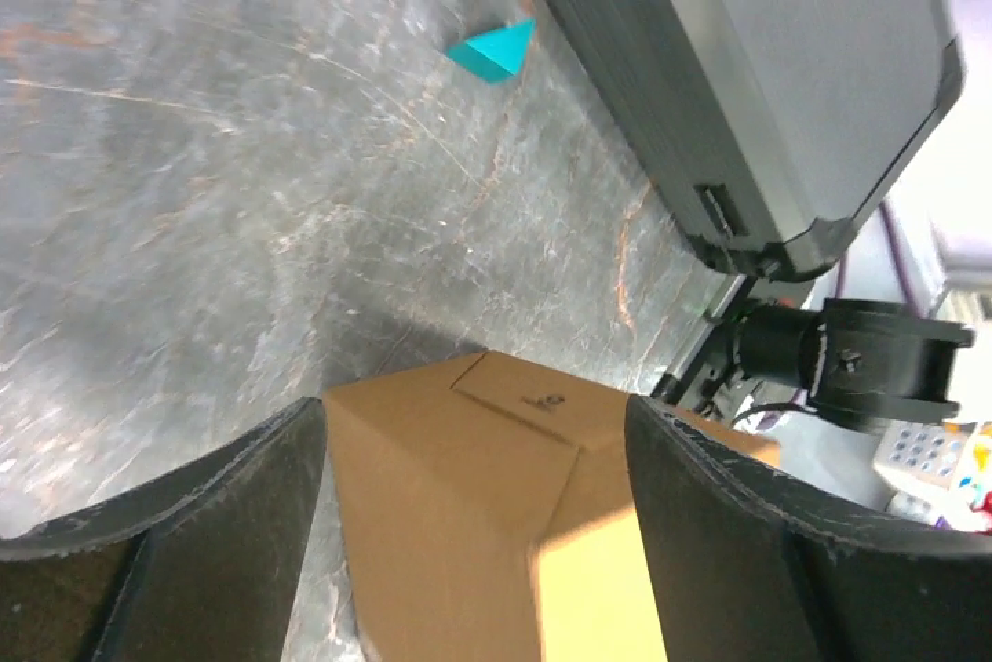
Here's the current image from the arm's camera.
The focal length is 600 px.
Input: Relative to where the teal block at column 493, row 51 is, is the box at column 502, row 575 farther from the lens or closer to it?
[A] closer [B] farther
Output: [A]
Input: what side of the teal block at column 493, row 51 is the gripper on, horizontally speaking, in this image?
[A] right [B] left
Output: [B]
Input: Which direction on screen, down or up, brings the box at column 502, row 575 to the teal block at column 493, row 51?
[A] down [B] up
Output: [B]
